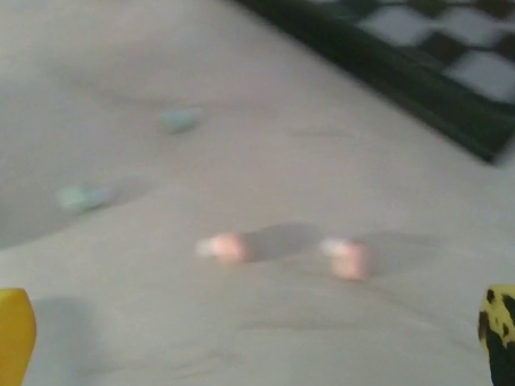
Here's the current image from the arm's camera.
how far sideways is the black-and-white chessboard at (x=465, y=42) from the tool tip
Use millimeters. Right by 163 mm
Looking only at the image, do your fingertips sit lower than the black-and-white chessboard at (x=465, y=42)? Yes
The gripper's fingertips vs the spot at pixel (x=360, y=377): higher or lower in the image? Higher
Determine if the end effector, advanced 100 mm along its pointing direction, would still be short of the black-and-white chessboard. Yes
